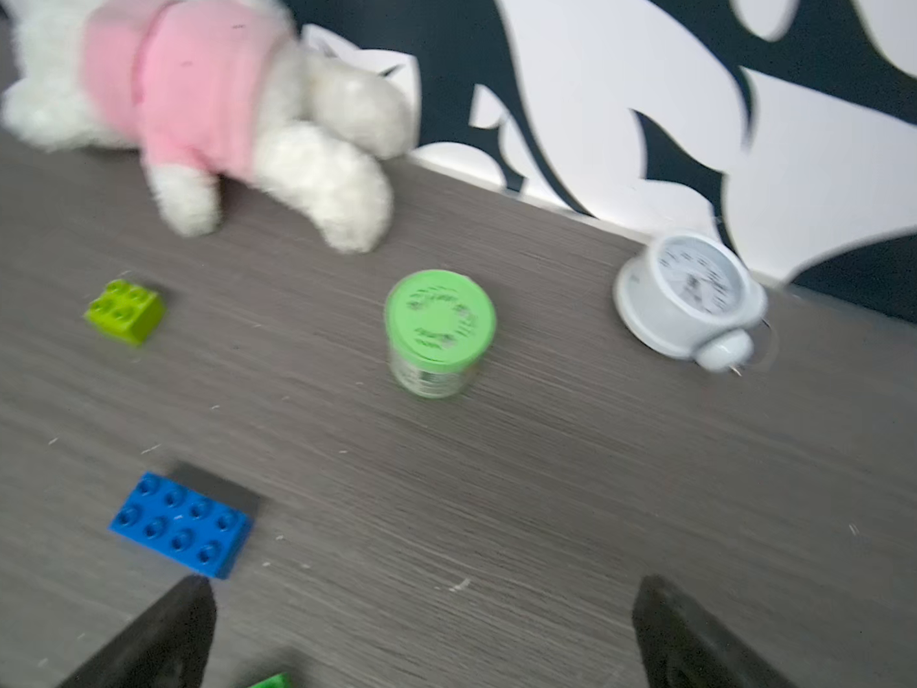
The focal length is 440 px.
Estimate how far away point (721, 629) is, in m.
0.07
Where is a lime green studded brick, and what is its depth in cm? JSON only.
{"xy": [127, 311], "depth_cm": 29.0}
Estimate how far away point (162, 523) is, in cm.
23.2
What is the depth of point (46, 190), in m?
0.37
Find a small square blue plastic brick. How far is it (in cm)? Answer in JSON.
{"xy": [170, 519], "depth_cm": 23.3}
